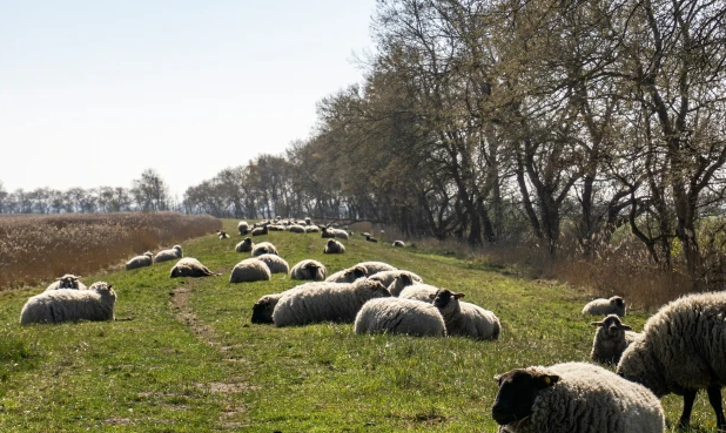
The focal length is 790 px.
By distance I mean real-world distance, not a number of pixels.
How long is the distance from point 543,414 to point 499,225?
50221mm

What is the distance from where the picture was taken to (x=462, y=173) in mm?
51576

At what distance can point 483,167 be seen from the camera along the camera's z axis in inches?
1825

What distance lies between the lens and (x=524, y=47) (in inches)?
829

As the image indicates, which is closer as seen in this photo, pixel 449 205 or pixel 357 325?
pixel 357 325

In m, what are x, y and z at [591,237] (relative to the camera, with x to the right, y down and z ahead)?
(9.49, 0.87, 32.16)

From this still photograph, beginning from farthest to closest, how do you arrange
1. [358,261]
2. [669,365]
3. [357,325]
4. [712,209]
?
1. [358,261]
2. [712,209]
3. [357,325]
4. [669,365]

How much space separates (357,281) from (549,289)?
12938 millimetres

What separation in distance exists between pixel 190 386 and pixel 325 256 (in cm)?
2285

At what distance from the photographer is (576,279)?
29.4m

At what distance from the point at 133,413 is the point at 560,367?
17.4ft

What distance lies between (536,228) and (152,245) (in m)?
23.6

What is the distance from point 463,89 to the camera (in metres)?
46.0

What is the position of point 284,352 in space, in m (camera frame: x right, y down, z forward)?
(-1.38, 2.42, 13.98)

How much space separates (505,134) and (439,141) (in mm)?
19360

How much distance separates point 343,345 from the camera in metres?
13.9

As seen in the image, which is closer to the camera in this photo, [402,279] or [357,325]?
[357,325]

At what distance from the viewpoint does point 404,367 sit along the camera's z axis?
11504 mm

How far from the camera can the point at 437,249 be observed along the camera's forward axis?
54260mm

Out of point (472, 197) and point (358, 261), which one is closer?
point (358, 261)

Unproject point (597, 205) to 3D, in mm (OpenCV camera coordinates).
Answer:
(11578, -527, 38286)

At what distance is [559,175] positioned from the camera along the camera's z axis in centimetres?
3632

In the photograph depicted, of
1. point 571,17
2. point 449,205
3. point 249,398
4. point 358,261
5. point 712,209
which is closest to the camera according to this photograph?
point 249,398
